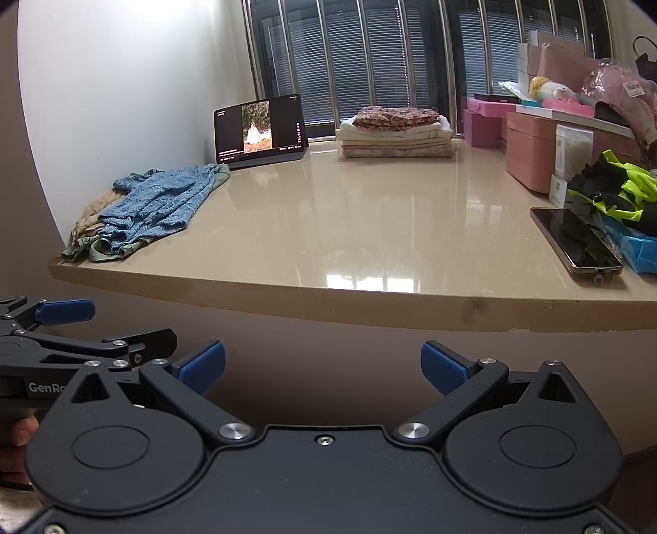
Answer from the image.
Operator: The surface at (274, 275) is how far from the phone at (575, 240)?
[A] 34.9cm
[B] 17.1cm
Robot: A
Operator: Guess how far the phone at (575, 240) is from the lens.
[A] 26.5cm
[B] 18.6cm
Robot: A
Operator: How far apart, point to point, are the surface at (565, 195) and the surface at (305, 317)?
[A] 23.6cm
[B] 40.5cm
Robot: B
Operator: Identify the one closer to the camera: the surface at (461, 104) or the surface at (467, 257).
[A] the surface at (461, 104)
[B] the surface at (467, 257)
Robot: B
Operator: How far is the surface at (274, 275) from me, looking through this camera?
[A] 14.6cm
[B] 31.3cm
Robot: B
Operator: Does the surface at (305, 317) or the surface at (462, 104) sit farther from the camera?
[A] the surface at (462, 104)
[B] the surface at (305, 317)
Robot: A
